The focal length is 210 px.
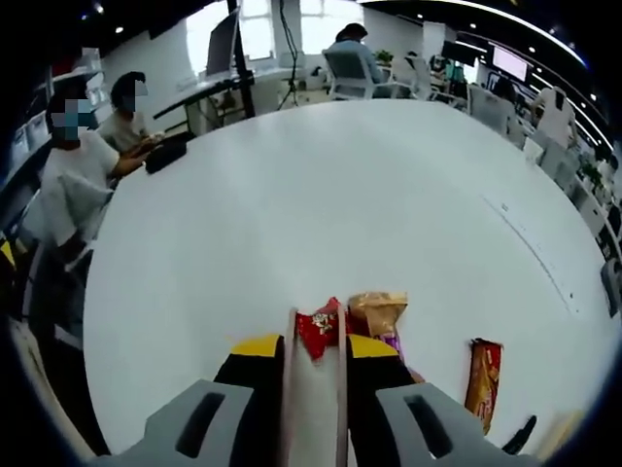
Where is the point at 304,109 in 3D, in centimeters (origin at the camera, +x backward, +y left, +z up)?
(-39.8, 1.9, 29.7)

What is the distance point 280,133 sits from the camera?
323mm

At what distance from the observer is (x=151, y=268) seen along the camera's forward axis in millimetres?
170

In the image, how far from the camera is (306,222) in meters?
0.227

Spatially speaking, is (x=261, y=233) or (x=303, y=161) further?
(x=303, y=161)

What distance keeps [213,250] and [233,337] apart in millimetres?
89

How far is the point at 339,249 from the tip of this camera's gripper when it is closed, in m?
0.100

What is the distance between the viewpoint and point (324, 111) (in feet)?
1.327

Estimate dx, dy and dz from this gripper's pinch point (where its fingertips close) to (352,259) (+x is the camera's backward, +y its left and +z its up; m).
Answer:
(-0.082, -0.029, 0.037)

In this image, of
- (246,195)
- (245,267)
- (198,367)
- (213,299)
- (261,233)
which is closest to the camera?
(198,367)

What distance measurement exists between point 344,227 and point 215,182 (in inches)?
6.92

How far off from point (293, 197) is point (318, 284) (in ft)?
0.367

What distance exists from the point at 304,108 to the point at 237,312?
438mm

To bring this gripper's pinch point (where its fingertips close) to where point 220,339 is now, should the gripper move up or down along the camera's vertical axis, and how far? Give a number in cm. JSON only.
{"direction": "down", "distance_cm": 2.8}

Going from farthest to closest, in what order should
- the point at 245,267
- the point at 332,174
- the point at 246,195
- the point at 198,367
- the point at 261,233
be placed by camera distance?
the point at 332,174 > the point at 246,195 > the point at 261,233 > the point at 245,267 > the point at 198,367

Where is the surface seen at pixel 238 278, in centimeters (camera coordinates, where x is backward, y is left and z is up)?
(-18.3, 6.9, -3.5)

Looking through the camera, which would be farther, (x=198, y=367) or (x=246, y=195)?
(x=246, y=195)

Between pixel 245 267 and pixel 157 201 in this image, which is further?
pixel 157 201

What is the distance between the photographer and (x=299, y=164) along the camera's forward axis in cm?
28.0

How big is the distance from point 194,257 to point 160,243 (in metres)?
0.052

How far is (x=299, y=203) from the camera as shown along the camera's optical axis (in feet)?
0.788

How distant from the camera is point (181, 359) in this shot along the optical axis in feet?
0.435

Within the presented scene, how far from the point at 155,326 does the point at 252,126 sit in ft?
1.149

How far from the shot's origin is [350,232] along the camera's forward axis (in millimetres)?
229

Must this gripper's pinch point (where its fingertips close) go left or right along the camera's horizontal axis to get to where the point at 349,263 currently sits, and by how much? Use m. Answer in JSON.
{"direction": "right", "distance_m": 0.025}

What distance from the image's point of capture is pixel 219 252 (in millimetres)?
193

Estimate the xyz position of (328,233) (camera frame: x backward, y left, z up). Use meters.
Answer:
(-0.224, -0.017, 0.009)
